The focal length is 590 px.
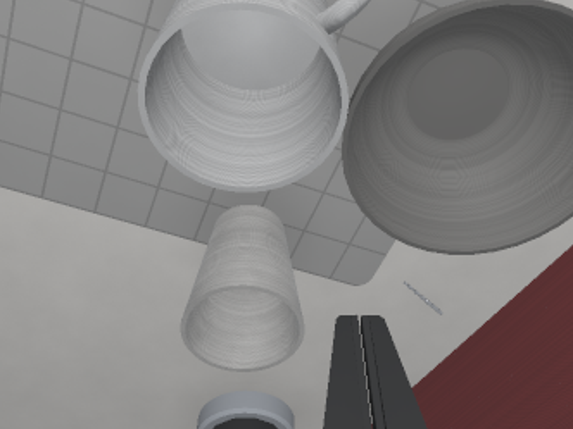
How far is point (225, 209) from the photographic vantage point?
42.0 cm

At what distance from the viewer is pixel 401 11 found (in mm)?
335

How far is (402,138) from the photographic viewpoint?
0.379 meters

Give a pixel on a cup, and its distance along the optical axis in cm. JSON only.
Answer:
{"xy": [244, 314], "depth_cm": 40.9}

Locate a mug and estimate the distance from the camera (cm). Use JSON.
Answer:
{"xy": [252, 66], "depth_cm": 35.1}

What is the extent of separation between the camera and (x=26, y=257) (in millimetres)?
445

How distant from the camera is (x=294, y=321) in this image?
1.233 ft

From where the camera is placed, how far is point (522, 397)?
2.335 feet

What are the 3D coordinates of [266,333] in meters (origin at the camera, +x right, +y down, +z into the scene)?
(-0.013, 0.077, 0.395)

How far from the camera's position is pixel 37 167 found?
0.397 metres

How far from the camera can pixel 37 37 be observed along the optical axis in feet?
1.123

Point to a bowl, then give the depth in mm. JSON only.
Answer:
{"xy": [487, 124], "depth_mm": 377}
